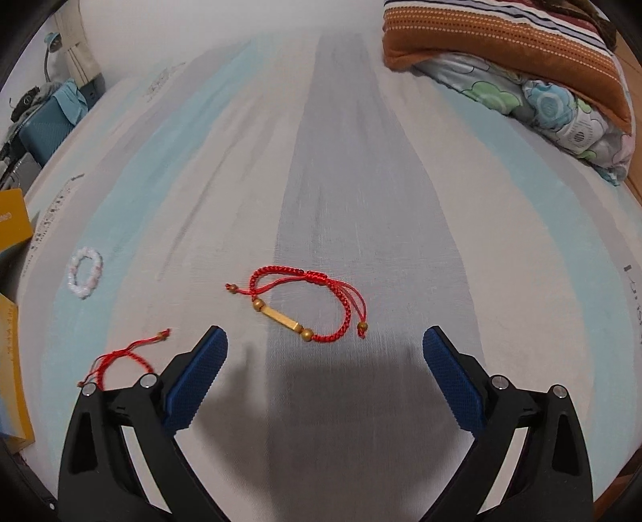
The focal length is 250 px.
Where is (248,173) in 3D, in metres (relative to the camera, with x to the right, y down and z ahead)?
(-0.085, -0.094, 0.242)

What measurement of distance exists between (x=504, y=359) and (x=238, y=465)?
0.643ft

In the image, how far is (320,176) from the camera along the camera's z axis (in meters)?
0.235

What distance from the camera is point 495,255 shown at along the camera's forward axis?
0.604 ft

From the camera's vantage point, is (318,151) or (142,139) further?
(142,139)

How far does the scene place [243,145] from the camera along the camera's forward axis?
0.909 ft

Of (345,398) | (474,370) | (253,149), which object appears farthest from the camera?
(253,149)

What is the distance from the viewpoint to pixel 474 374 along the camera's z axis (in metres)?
0.071

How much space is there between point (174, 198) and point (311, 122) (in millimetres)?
207

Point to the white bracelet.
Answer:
(85, 271)

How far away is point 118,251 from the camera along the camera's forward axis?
19.0 cm

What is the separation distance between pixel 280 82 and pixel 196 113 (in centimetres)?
17.9

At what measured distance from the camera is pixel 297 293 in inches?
6.57

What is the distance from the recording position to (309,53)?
1.646ft

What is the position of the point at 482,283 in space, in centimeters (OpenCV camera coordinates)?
(12.4, 1.7, 17.0)

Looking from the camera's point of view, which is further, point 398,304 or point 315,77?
point 315,77

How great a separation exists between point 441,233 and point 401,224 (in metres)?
0.037

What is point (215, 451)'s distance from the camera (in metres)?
0.110
